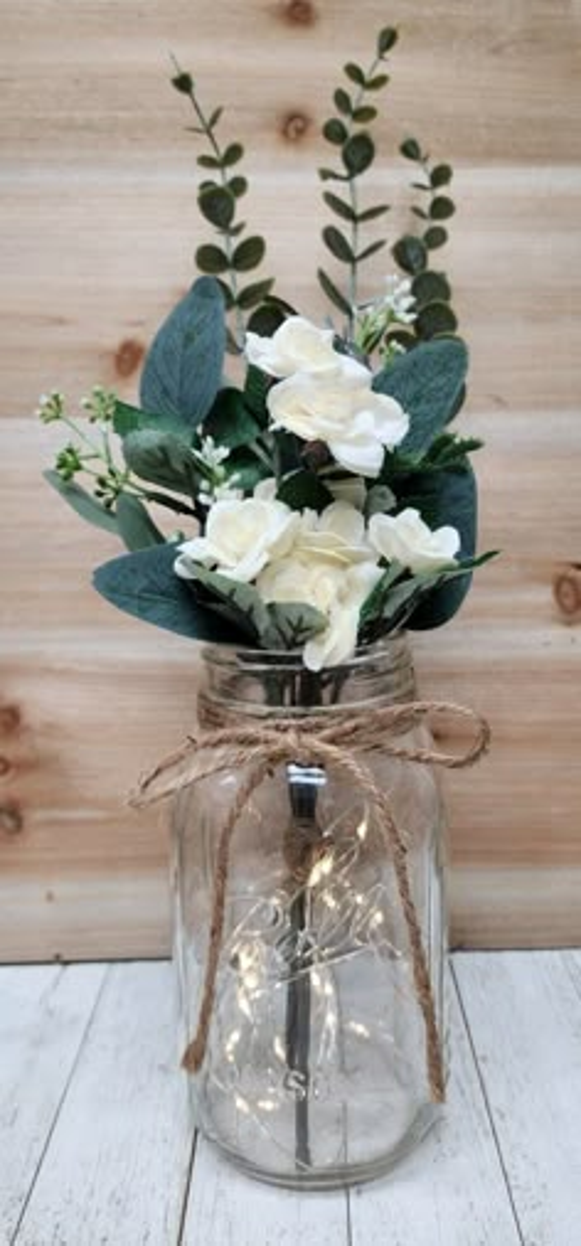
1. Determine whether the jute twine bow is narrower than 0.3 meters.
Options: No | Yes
Yes
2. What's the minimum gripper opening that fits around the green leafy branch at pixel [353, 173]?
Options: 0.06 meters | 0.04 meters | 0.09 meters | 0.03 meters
0.03 meters
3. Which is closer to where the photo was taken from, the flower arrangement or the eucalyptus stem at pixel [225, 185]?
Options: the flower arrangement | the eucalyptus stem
the flower arrangement
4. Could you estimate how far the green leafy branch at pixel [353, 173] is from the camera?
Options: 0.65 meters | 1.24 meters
0.65 meters
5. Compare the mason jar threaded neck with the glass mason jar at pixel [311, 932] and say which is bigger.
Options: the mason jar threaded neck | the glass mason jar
the glass mason jar
